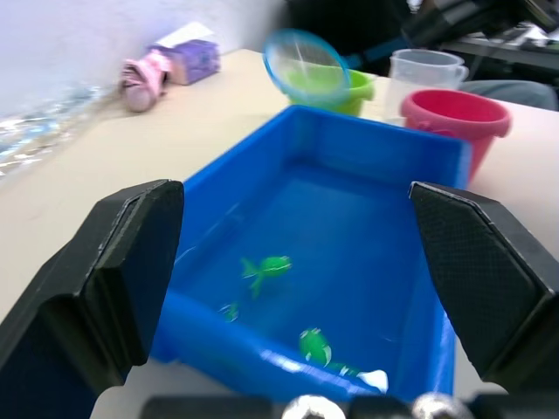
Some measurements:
Seen from the camera, of pixel (137, 290) and pixel (519, 75) the further one is pixel (519, 75).
Pixel (105, 227) sits 64 mm from the camera.
From pixel (159, 301) to pixel (519, 75) it is 1051 mm.
Seen from the camera, pixel (127, 213) lies at a depth of 68 mm.
Pixel (159, 301) sits 77 mm from the camera.
The camera's distance to pixel (453, 291) comes out to 78 mm.
